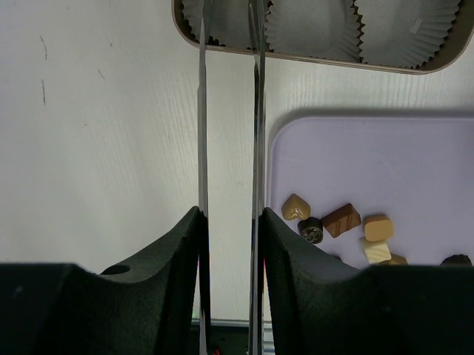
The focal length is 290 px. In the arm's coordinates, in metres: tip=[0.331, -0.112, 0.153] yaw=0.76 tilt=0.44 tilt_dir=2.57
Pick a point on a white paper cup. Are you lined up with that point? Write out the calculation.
White paper cup: at (320, 29)
Where the gripper would land: (248, 133)
Gap right in the picture: about 0.054 m
Gap up in the picture: about 0.090 m
Picture right, in the arm's axes = (cos(yaw), sin(yaw)) = (cos(0.76), sin(0.76)) = (0.725, 0.689)
Picture up, in the arm's axes = (-sin(yaw), cos(yaw)) = (-0.689, 0.725)
Move = gap right * picture right + gap up * picture up = 0.054 * (0.725, 0.689) + 0.090 * (-0.689, 0.725) = (-0.023, 0.102) m
Target = tip + move = (0.331, -0.112) + (-0.023, 0.102) = (0.308, -0.010) m
Length of the move = sqrt((-0.023)^2 + 0.102^2) = 0.105 m
Lined up (within 0.02 m)? 0.105 >= 0.02, so no
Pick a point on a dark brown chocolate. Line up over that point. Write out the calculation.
Dark brown chocolate: at (344, 218)
Where the gripper would land: (248, 133)
Gap right in the picture: about 0.099 m
Gap up in the picture: about -0.080 m
Picture right, in the arm's axes = (cos(yaw), sin(yaw)) = (cos(0.76), sin(0.76)) = (0.725, 0.689)
Picture up, in the arm's axes = (-sin(yaw), cos(yaw)) = (-0.689, 0.725)
Move = gap right * picture right + gap up * picture up = 0.099 * (0.725, 0.689) + (-0.080) * (-0.689, 0.725) = (0.127, 0.010) m
Target = tip + move = (0.331, -0.112) + (0.127, 0.010) = (0.458, -0.102) m
Length of the move = sqrt(0.127^2 + 0.010^2) = 0.127 m
Lined up before moving (within 0.02 m)? 0.127 >= 0.02, so no
